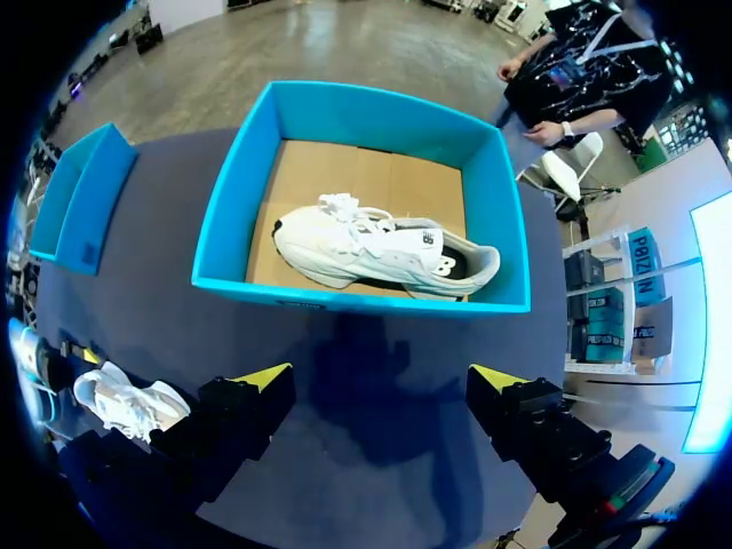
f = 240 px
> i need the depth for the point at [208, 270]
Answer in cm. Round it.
Roughly 20 cm.
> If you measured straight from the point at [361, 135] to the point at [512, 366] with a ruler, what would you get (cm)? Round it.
Roughly 51 cm.
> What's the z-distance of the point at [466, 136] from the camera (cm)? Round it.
Roughly 34 cm.
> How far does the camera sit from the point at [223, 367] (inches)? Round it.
Roughly 11 in.
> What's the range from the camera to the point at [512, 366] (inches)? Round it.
Roughly 16 in.
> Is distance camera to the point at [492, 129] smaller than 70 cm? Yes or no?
Yes.
